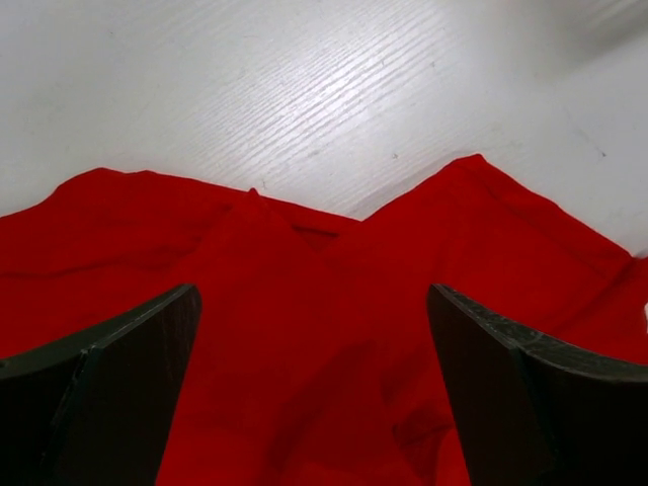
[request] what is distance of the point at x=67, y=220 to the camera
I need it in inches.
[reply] 8.3
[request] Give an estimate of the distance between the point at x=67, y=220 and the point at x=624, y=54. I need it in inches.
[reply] 12.7
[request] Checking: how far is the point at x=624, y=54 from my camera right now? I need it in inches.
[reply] 8.7
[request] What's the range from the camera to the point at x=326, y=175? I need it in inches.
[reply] 8.7
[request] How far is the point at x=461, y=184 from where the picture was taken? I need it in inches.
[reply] 8.5
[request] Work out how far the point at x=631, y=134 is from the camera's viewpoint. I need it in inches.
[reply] 8.9
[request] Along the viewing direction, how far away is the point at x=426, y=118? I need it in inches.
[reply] 8.7
